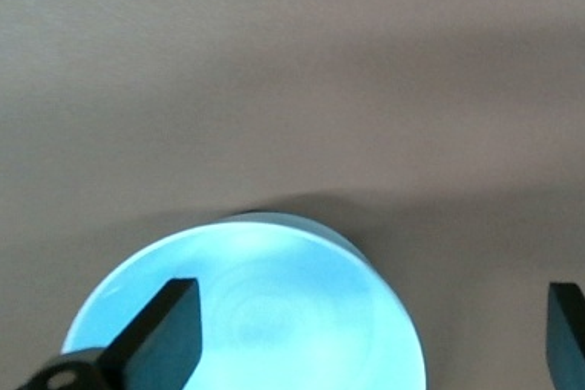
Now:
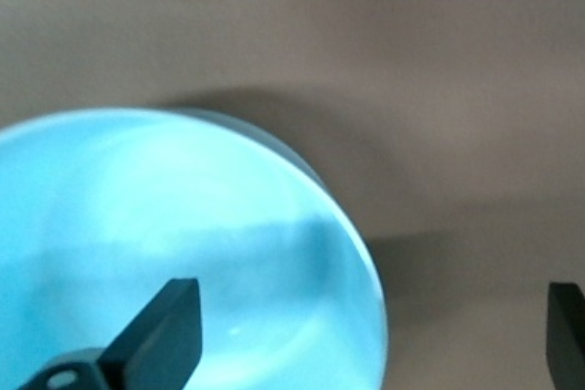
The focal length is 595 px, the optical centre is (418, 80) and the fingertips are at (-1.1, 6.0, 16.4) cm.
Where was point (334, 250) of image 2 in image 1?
[380, 315]
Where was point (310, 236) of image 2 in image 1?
[361, 306]
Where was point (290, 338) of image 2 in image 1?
[348, 387]
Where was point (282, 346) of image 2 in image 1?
out of view
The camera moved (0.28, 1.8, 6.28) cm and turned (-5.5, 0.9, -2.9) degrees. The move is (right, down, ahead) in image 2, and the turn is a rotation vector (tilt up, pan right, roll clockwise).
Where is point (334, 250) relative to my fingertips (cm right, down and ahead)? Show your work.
Same point in image 1: (380, 315)
Lens distortion: small
Corrected for the turn = (380, 315) rotated by (5.5, -0.9, 2.9) degrees = (362, 249)
Disparity in x = 362 - 334 = 28 px
Pixels from centre = 362 - 418 = -56 px
Depth = (focal length * move right - pixels from centre * move ahead) / disparity = (595 * 0.28 - (-56) * 6.28) / 28 = (166.6 - (-351.68)) / 28 = 518.28 / 28 = 18.5 cm
Right of the camera = (x - centre x) * depth / focal length = (334 - 418) * 18.5 / 595 = -2.6 cm
Down from the camera = (y - centre y) * depth / focal length = (250 - 80) * 18.5 / 595 = 5.3 cm
Offset = (right, down, depth) - fingertips = (-2.6, 5.3, 18.5) - (-1.1, 6.0, 16.4) = (-1.5, -0.7, 2.1) cm
Between the fingers? no
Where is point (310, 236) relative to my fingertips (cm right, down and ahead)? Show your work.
Same point in image 1: (361, 306)
Lens distortion: small
Corrected for the turn = (361, 306) rotated by (5.5, -0.9, 2.9) degrees = (344, 240)
Disparity in x = 344 - 310 = 34 px
Pixels from centre = 344 - 418 = -74 px
Depth = (focal length * move right - pixels from centre * move ahead) / disparity = (595 * 0.28 - (-74) * 6.28) / 34 = (166.6 - (-464.72)) / 34 = 631.32 / 34 = 18.6 cm
Right of the camera = (x - centre x) * depth / focal length = (310 - 418) * 18.6 / 595 = -3.4 cm
Down from the camera = (y - centre y) * depth / focal length = (236 - 80) * 18.6 / 595 = 4.9 cm
Offset = (right, down, depth) - fingertips = (-3.4, 4.9, 18.6) - (-1.1, 6.0, 16.4) = (-2.3, -1.1, 2.2) cm
Between the fingers? no
